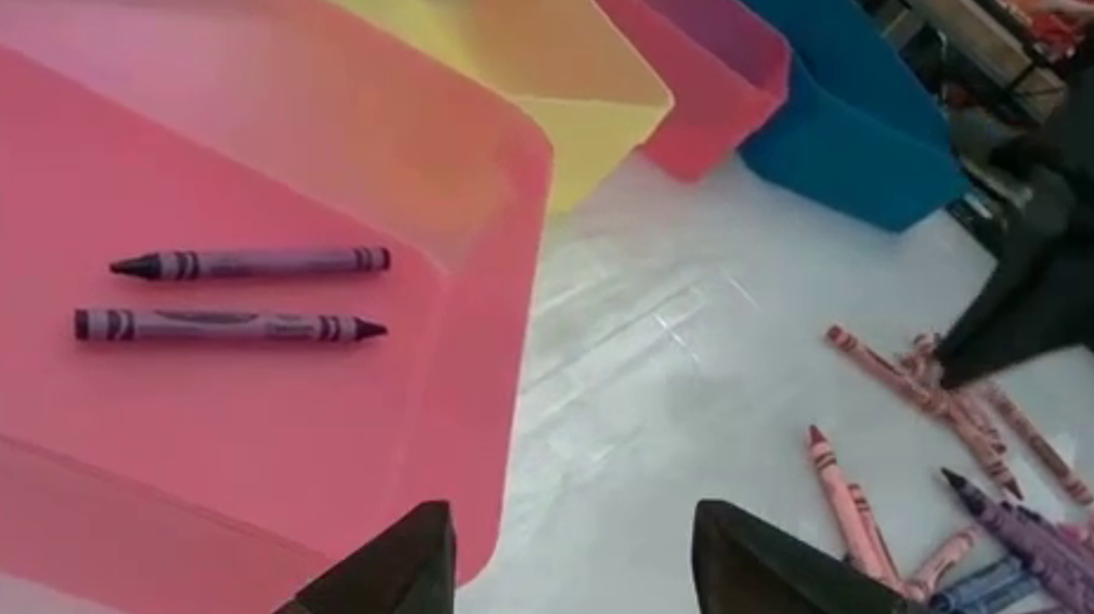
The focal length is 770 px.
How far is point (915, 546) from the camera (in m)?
0.36
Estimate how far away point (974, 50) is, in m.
2.01
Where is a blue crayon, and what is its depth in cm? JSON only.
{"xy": [993, 575], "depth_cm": 37.2}
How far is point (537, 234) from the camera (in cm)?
23.0
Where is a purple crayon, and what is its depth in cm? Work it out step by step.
Location: (114, 327)
Endpoints: (74, 325), (379, 325)
Size in the image = 379 - 74 = 305 px
Actual size ≈ 9.1 cm
Depth = focal length * actual size / size in the image = 770 * 9.1 / 305 = 23.0 cm
